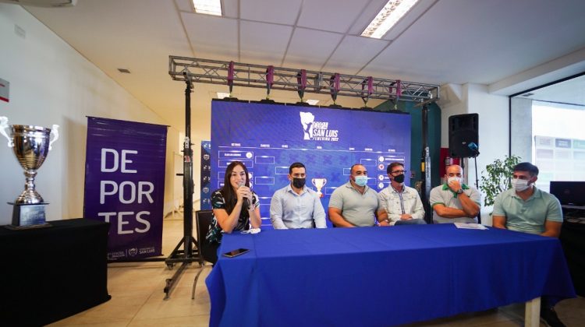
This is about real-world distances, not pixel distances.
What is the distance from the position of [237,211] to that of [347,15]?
96.6 inches

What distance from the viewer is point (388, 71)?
13.6 ft

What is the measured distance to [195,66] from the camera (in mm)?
3344

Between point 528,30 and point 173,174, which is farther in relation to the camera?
point 173,174

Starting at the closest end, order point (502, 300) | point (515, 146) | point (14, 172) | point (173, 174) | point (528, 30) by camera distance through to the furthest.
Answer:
point (502, 300) < point (14, 172) < point (528, 30) < point (515, 146) < point (173, 174)

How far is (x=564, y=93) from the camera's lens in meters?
4.46

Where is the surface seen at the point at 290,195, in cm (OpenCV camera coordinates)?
(-2, 34, 260)

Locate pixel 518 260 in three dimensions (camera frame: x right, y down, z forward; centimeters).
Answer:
(151, 65, 160)

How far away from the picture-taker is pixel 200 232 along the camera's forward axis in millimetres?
2574

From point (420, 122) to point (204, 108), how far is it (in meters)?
5.23

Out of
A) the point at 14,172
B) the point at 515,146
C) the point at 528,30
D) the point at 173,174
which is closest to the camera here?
the point at 14,172

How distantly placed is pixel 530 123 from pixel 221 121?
236 inches

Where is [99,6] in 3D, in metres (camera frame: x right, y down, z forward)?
(-2.06, -1.68, 2.56)

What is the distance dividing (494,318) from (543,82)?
14.1 ft

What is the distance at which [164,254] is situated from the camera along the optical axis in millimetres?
3801

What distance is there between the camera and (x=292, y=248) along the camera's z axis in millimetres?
1381

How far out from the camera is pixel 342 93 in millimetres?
3760

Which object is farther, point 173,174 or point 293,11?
point 173,174

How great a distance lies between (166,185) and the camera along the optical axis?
7207mm

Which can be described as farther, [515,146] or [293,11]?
[515,146]

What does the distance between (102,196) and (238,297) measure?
294cm

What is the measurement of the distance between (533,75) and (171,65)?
5.64m

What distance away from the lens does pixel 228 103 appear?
368cm
